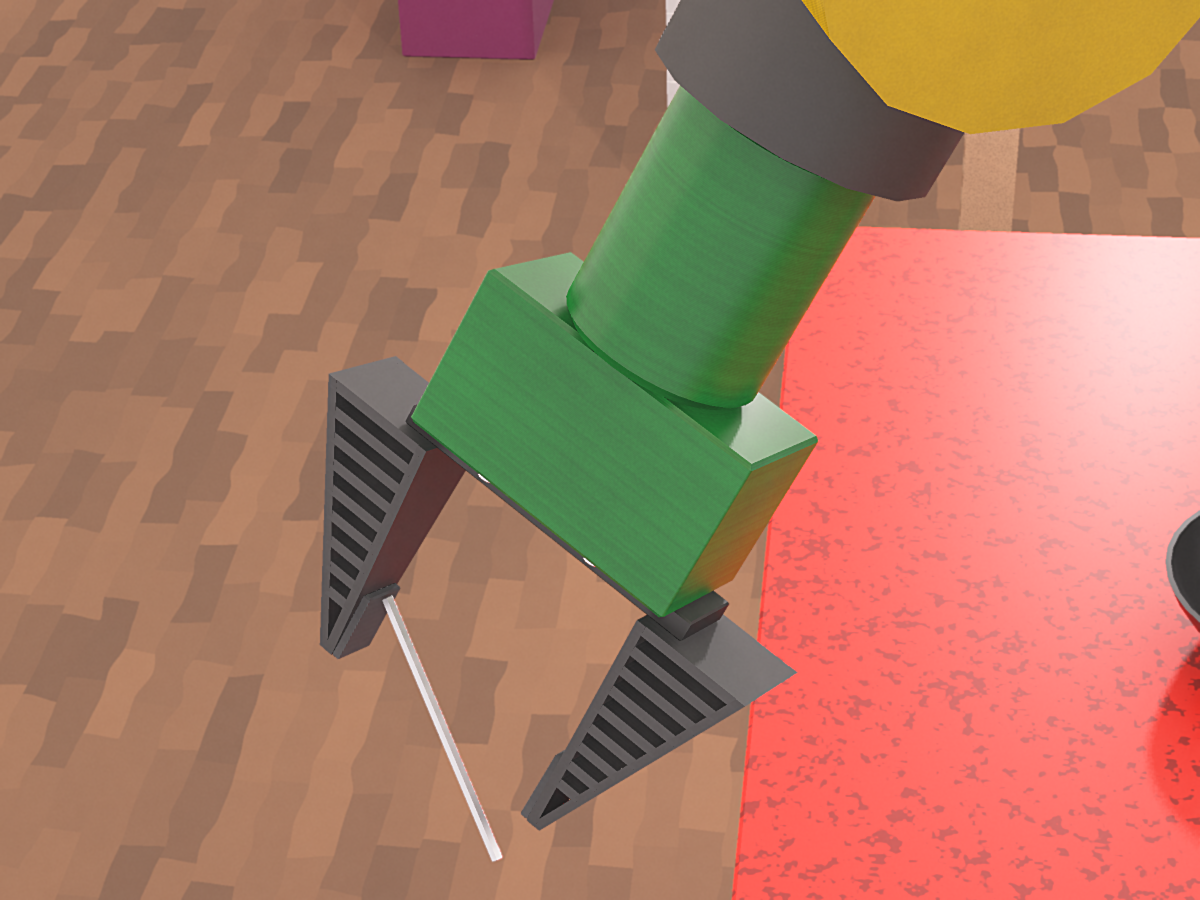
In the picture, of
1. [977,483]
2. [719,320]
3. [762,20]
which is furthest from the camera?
[977,483]

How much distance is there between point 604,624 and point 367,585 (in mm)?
1951

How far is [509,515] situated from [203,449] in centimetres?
40.3

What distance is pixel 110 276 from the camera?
10.493 ft

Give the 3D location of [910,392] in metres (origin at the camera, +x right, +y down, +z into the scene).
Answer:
(0.186, -0.034, 1.414)

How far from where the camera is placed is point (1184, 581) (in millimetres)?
1215

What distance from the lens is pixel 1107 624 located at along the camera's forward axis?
4.031 ft

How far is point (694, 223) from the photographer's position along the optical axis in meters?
0.525

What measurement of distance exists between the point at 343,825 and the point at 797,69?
188.5 centimetres

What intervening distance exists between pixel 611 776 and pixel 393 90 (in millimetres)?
3149

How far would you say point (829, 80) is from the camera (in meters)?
0.496

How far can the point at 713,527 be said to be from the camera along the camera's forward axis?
54.3 cm

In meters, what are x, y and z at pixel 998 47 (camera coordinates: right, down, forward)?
(0.081, -0.082, 0.481)

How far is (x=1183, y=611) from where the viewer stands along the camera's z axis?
1184mm

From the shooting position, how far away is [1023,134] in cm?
346.9

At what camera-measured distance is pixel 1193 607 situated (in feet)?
3.959

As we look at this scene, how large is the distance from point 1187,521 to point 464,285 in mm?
1999

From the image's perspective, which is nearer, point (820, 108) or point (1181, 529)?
point (820, 108)

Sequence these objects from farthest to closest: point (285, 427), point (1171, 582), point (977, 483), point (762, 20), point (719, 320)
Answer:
point (285, 427)
point (977, 483)
point (1171, 582)
point (719, 320)
point (762, 20)

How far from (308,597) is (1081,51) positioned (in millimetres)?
2174

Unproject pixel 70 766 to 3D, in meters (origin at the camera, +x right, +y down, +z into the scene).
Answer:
(-0.536, 0.320, 2.387)

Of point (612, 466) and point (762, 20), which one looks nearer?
point (762, 20)

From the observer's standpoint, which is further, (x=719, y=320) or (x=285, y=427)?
(x=285, y=427)
